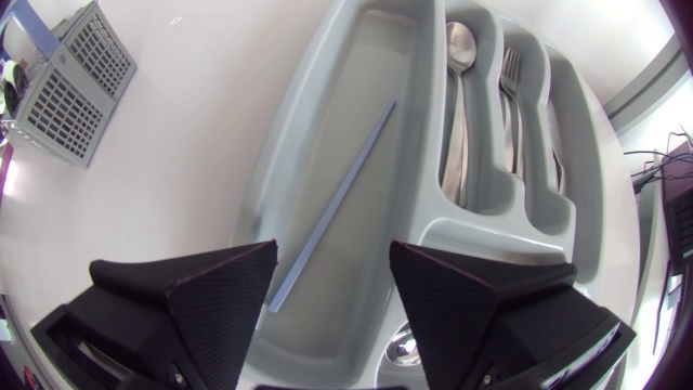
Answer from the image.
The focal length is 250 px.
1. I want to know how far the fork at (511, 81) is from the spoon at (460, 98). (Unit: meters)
About 0.09 m apart.
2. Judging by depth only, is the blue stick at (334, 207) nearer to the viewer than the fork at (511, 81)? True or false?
True.
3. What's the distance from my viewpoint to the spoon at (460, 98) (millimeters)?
About 186 mm.
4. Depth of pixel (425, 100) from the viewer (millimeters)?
Depth: 144 mm.
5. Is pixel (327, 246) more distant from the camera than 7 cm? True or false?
True.
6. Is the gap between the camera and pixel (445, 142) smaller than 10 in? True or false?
True.
